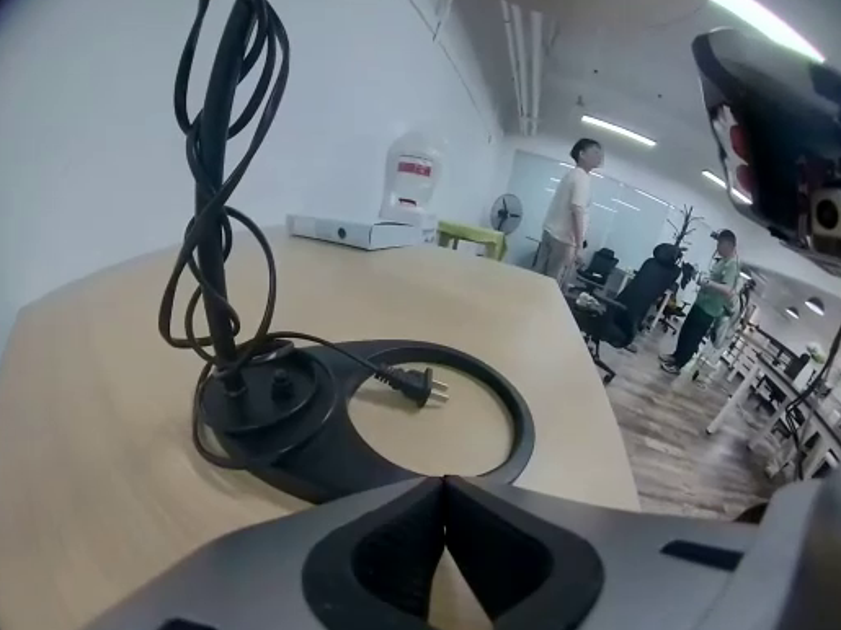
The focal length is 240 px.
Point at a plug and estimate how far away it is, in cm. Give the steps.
Position in the image: (412, 384)
Endpoints: (395, 368), (446, 401)
Size in the image = √((446 - 395)² + (401 - 368)²) = 61 px
Actual size ≈ 4.3 cm
Depth = focal length × actual size / size in the image = 240 × 4.3 / 61 = 16.9 cm
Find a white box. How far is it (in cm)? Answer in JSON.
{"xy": [361, 235], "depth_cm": 53.9}
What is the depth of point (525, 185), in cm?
408.7
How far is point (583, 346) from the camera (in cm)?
32.3
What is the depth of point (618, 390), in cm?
167.6
